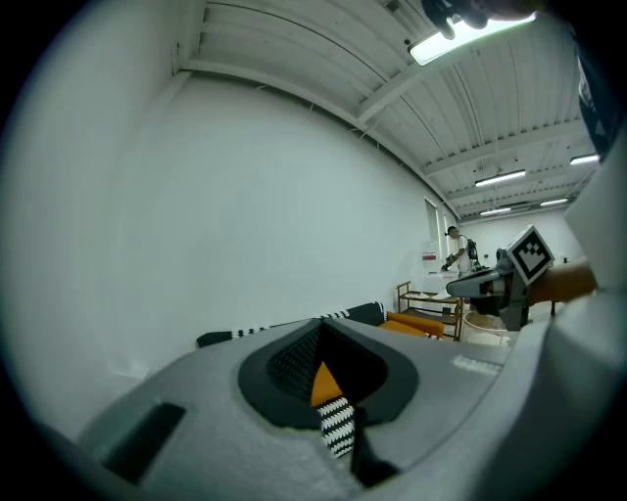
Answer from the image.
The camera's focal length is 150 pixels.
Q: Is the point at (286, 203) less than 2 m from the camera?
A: yes
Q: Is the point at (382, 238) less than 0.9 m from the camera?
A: no
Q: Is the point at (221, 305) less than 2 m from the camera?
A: yes
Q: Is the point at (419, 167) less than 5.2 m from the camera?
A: yes
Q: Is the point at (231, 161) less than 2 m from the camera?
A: yes
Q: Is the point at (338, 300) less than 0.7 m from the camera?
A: no
